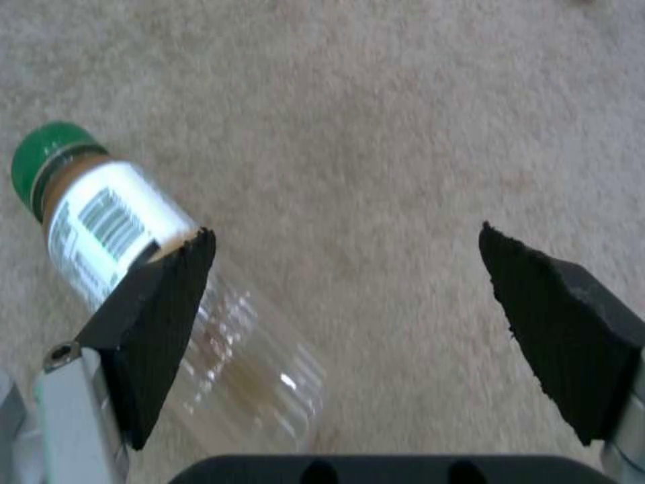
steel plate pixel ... Not in view.
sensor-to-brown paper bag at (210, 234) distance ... Not found.
